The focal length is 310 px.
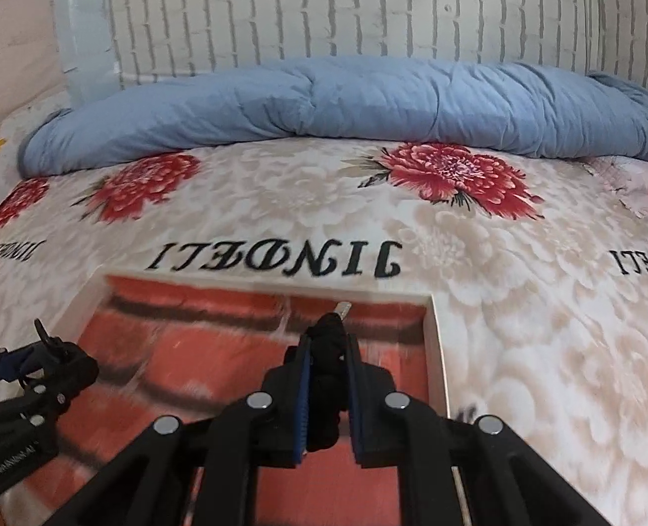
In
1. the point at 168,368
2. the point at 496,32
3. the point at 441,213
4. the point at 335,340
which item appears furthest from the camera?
the point at 496,32

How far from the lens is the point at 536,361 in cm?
19.6

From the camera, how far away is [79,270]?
31.1 cm

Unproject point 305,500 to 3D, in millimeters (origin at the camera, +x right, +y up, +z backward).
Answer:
(-12, -144, -145)

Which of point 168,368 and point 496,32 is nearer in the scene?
point 168,368

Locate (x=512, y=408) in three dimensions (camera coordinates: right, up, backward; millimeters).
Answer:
(137, -107, -174)

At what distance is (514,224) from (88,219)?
2.154 ft

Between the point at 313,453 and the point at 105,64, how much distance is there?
1.371 metres

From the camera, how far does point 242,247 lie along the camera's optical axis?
328 millimetres

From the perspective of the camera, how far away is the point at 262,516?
0.135 m

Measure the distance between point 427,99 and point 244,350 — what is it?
21.42 inches

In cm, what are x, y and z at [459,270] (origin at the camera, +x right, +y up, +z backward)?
(13.4, -0.8, -28.2)

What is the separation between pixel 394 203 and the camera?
372 mm

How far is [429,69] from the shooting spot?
0.556 meters

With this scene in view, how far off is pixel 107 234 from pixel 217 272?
23.3 centimetres

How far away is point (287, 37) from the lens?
77.3 cm

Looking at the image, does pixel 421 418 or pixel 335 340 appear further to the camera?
pixel 335 340

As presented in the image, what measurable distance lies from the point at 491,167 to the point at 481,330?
368 mm

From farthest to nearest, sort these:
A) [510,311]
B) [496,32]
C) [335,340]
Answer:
[496,32]
[510,311]
[335,340]

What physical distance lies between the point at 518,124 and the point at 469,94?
0.116 metres

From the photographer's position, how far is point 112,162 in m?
0.599

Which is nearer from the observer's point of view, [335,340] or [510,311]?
[335,340]

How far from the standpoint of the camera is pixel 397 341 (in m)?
0.232
